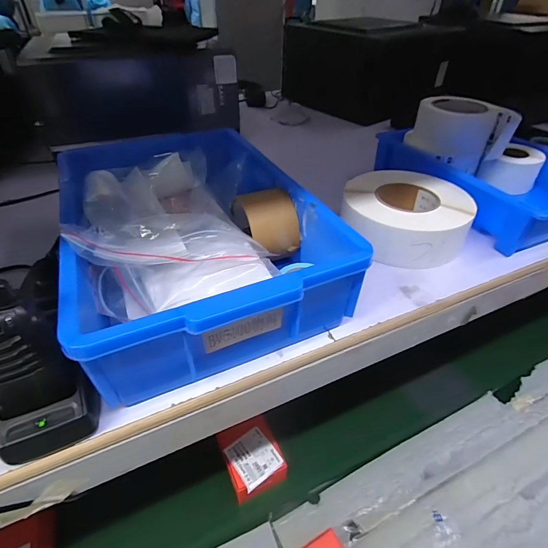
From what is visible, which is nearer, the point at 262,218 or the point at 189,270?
the point at 189,270

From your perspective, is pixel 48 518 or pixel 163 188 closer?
pixel 163 188

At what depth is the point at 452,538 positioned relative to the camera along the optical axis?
0.564 meters

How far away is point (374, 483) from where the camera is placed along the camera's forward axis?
0.626 meters

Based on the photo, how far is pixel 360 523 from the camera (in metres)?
0.576

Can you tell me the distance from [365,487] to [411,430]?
0.697 ft

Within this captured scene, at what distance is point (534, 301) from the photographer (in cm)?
86.8

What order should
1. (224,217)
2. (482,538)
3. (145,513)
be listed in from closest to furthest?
1. (224,217)
2. (482,538)
3. (145,513)

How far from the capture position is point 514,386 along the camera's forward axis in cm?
77.3

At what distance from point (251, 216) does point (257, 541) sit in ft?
1.696

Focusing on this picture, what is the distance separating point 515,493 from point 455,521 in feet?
0.448

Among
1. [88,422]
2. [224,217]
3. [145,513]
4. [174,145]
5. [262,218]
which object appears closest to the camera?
[88,422]

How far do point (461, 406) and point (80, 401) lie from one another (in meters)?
0.757

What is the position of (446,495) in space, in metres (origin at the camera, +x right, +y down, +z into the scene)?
(0.302, 0.386, 0.611)

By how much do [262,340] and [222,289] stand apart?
0.195 ft

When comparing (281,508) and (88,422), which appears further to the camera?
(281,508)

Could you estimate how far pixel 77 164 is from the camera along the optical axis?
17.51 inches

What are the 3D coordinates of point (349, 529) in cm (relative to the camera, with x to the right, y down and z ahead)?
(12.2, 41.5, 56.9)

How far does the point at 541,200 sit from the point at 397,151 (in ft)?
0.755

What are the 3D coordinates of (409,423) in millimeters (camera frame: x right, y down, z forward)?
(302, 332, 780)

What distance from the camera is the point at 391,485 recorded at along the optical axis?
2.052ft

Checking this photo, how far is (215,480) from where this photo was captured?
67.4cm

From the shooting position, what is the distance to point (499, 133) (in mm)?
547
